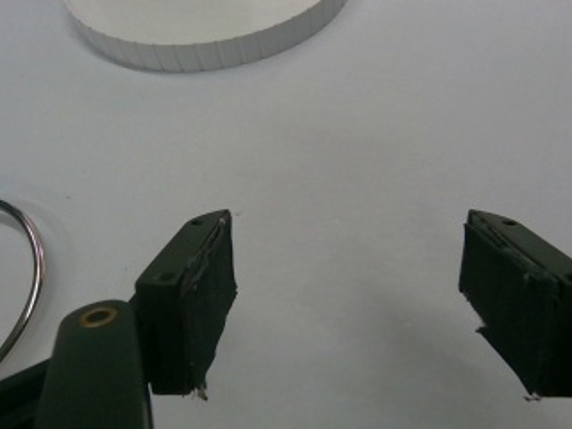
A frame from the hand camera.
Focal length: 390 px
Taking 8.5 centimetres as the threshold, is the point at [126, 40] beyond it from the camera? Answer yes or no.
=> yes
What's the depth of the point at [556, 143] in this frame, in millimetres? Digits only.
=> 156
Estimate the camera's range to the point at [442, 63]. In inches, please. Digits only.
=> 7.3
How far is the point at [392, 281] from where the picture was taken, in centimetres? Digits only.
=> 13.3
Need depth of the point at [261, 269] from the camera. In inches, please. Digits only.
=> 5.5
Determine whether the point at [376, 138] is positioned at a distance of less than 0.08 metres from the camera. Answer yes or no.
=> no
